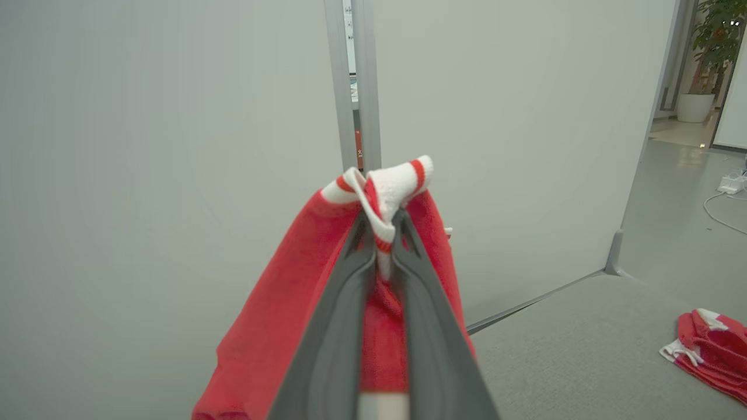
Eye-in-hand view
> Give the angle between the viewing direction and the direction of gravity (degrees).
Approx. 71 deg.
